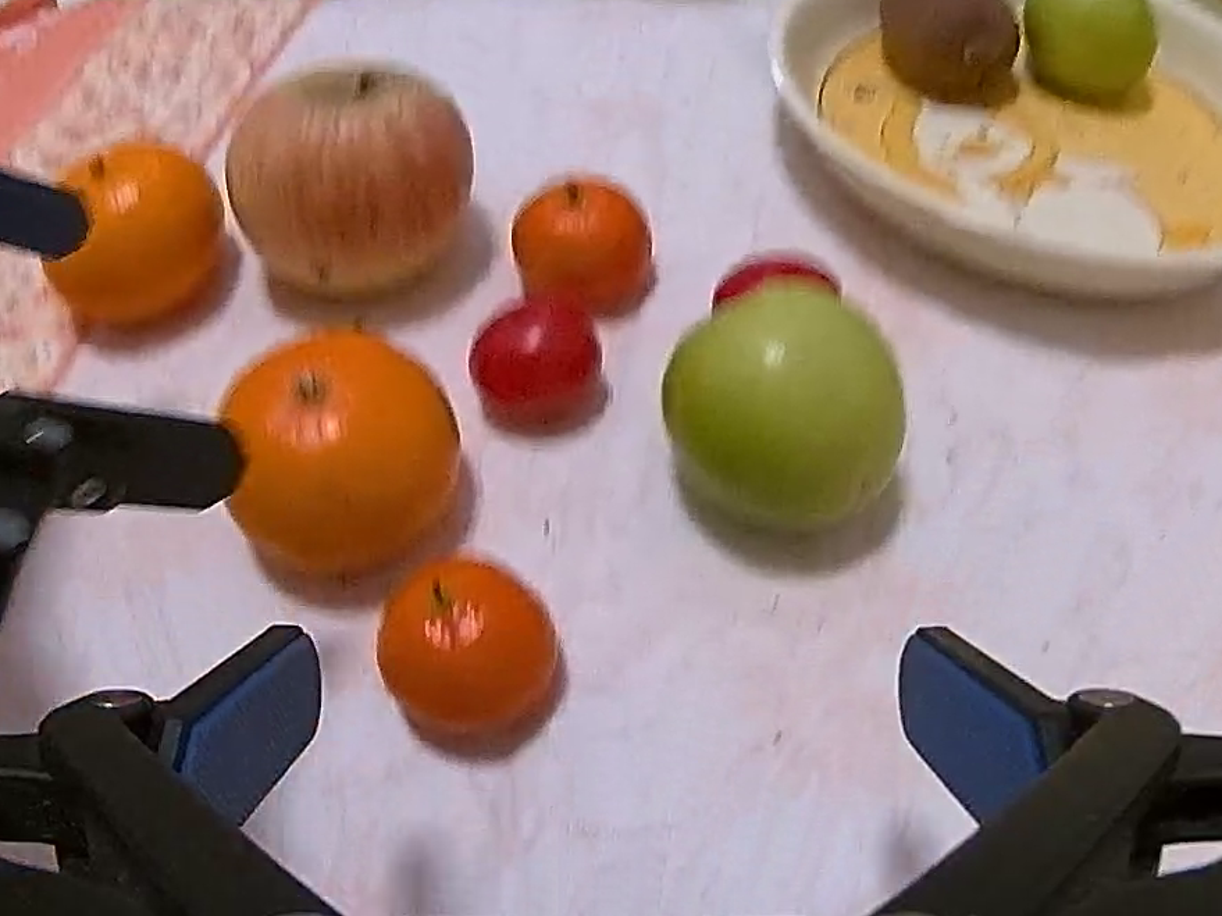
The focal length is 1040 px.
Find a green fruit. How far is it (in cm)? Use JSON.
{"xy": [783, 396], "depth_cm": 21.6}
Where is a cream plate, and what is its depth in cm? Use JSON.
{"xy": [1054, 195], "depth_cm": 31.0}
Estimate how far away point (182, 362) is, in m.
0.294
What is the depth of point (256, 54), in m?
0.411
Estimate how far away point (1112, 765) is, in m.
0.078
